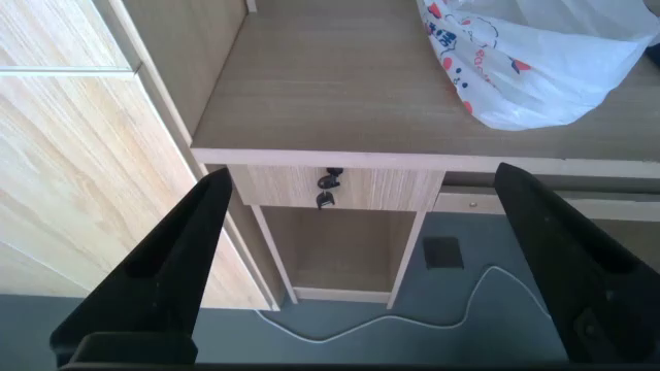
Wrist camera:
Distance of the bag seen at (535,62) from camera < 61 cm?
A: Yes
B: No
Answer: A: Yes
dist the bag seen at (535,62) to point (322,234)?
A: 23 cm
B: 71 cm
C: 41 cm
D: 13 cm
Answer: B: 71 cm
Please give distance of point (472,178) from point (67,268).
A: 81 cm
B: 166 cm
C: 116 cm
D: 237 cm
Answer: A: 81 cm
